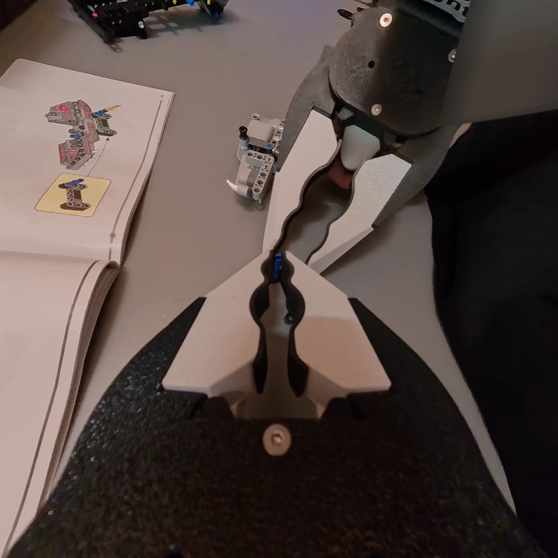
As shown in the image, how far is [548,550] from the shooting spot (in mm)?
134

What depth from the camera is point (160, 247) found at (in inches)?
6.56

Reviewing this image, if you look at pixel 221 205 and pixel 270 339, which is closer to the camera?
pixel 270 339

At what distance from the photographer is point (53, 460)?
4.33 inches

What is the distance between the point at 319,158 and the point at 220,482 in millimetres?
156

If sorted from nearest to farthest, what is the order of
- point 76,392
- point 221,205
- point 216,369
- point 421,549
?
point 421,549 < point 216,369 < point 76,392 < point 221,205

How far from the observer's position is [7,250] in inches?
5.49

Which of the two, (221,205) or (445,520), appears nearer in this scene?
(445,520)

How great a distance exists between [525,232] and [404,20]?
0.154 m

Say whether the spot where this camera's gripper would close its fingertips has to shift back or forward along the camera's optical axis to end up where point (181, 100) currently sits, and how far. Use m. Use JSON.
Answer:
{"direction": "forward", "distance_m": 0.080}

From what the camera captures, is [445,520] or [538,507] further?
[538,507]

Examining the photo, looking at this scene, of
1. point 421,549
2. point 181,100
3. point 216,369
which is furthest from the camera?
point 181,100

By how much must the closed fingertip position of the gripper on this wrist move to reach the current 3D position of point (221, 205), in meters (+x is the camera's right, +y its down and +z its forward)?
(-0.047, -0.046, 0.040)

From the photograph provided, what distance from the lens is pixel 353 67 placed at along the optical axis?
0.426 feet

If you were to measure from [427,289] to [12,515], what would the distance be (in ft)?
0.916

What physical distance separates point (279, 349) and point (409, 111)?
6.24 inches

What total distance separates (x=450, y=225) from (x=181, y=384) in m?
0.262

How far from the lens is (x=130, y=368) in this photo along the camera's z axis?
0.225ft

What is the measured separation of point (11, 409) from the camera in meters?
0.110

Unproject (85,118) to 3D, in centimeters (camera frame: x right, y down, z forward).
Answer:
(-16.2, -13.5, 19.7)

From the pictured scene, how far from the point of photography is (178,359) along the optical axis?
0.071m

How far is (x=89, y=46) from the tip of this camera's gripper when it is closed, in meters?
0.301

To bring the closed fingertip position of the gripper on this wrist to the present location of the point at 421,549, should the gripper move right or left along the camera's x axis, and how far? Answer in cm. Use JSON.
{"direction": "right", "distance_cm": 2.3}

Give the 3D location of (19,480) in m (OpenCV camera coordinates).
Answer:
(-0.116, 0.090, 0.104)

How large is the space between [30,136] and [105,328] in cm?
16.7

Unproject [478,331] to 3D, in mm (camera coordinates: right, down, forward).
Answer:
(144, 38, 169)

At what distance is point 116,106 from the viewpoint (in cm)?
20.9
